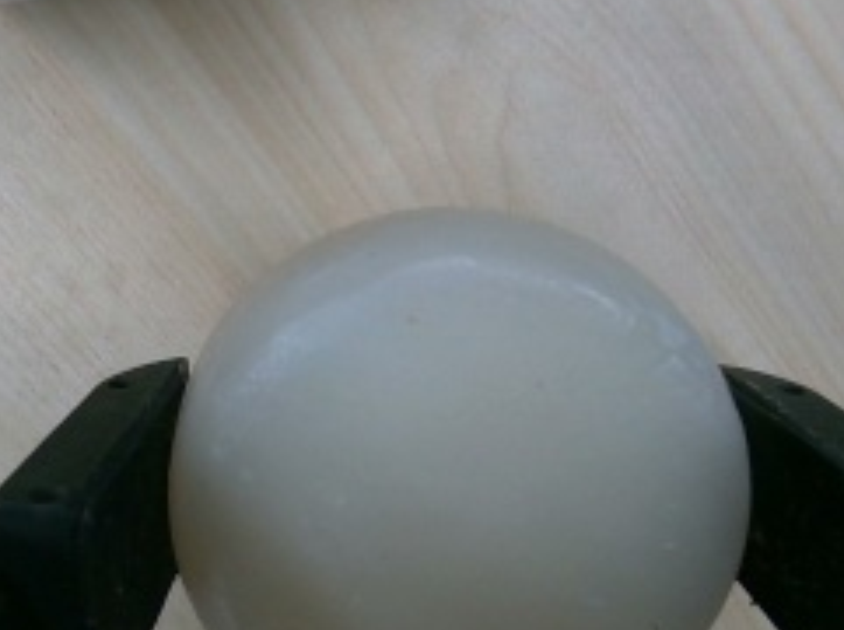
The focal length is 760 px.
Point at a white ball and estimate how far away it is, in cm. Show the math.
Pixel: (464, 463)
Opposite edges: (173, 488), (747, 488)
Size in the image = 747 - 173 = 574 px
True size: about 6.4 cm
Depth = focal length * true size / size in the image = 760 * 6.4 / 574 = 8.5 cm
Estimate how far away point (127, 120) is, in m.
0.15
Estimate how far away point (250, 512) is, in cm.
8.0
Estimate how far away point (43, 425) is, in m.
0.15
